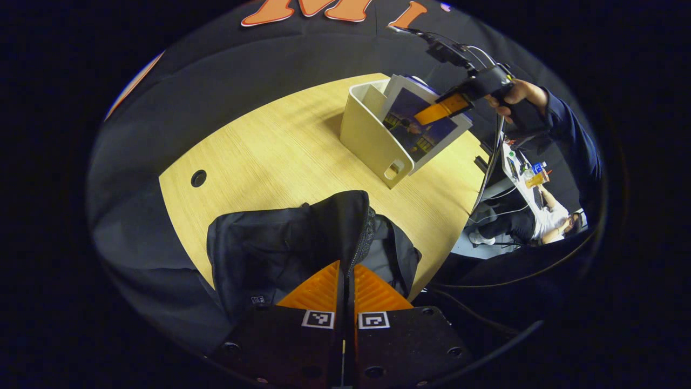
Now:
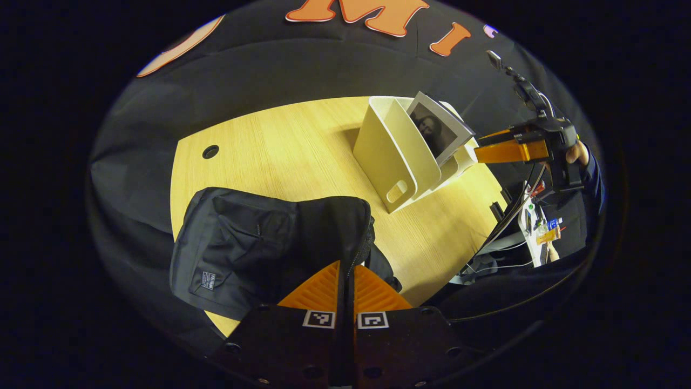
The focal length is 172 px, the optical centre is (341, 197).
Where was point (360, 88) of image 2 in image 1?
[327, 76]
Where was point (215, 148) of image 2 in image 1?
[201, 173]
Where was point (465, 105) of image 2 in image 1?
[427, 73]
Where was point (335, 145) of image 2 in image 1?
[321, 137]
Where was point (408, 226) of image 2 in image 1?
[410, 196]
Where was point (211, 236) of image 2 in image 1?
[244, 263]
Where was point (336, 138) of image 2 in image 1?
[318, 129]
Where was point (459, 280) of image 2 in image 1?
[463, 234]
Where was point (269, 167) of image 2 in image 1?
[266, 176]
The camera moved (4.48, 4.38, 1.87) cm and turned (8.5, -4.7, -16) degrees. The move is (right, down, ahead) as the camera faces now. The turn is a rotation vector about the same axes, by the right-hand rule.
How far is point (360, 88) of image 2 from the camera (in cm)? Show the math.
In image 1: (327, 76)
Lens distortion: too large to triangulate
Estimated depth ≈ 57.4 cm
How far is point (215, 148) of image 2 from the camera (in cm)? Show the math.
In image 1: (201, 173)
Lens distortion: too large to triangulate
Estimated depth ≈ 41.6 cm
